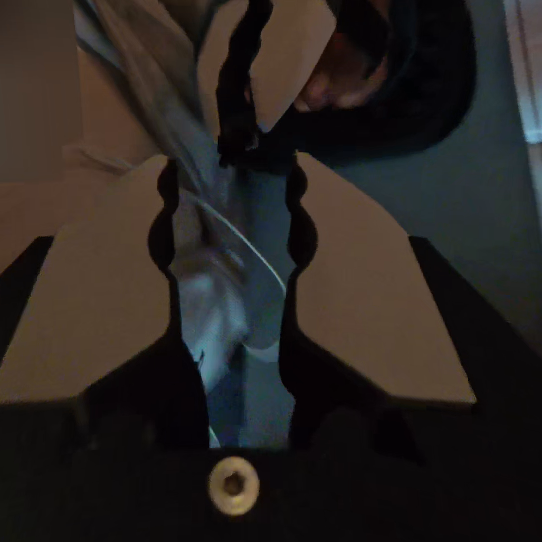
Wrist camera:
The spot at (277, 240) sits 34 cm from the camera.
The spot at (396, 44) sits 22 cm from the camera.
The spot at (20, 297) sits 8 cm from the camera.
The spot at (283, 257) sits 33 cm from the camera.
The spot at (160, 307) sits 8 cm from the camera.
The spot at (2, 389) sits 6 cm from the camera.
